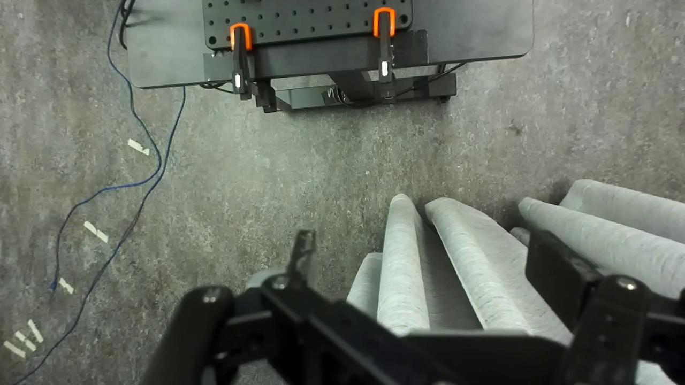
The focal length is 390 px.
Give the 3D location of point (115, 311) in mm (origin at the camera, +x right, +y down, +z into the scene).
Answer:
(-937, 485, 1618)

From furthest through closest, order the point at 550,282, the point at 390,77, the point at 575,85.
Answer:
the point at 575,85
the point at 390,77
the point at 550,282

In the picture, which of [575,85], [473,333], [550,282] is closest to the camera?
[473,333]

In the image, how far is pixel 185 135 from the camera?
151.2 centimetres

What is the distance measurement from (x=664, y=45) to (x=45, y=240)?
94.47 inches

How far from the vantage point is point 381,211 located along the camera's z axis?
4.619 ft

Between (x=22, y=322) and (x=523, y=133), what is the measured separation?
2184 mm

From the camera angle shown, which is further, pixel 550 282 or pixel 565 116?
pixel 565 116

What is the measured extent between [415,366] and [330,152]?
1.362 m

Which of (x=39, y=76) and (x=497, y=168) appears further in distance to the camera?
(x=39, y=76)

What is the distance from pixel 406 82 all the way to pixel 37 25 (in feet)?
4.926

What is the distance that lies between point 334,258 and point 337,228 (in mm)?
112

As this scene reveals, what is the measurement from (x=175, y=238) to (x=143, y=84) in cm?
105.5

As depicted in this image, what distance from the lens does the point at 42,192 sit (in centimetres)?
165.0

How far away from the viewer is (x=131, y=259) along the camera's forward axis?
1.588m

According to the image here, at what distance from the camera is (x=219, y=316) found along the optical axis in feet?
0.330

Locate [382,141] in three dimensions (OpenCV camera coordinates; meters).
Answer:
(0.138, -0.186, 1.392)

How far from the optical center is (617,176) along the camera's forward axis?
1284 mm

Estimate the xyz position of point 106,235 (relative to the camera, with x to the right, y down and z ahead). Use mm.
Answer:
(-963, 168, 1603)

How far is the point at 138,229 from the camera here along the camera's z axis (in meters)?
1.574

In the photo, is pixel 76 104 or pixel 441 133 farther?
pixel 76 104

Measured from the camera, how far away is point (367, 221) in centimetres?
141.7

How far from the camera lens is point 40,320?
1699 mm
